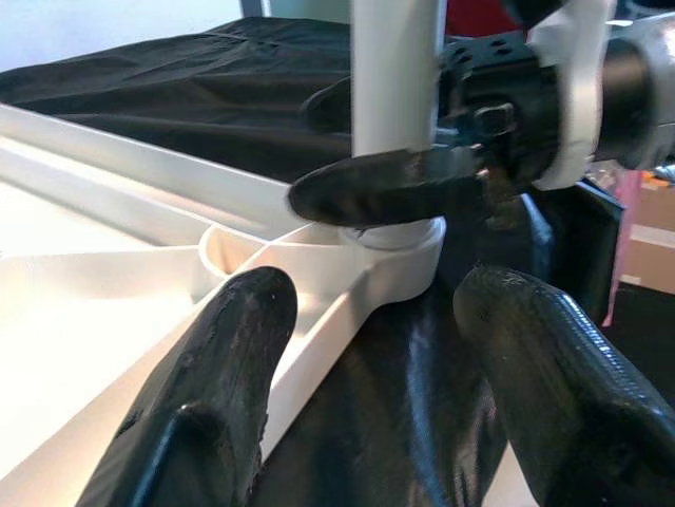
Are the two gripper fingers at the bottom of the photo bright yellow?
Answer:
No, they are black.
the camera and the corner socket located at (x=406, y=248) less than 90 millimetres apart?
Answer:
no
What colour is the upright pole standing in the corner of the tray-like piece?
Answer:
White
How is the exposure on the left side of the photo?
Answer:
It is very bright, with parts of the pale surface looking washed out.
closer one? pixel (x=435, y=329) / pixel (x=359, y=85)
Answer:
pixel (x=359, y=85)
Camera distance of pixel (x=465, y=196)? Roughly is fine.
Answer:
158 millimetres
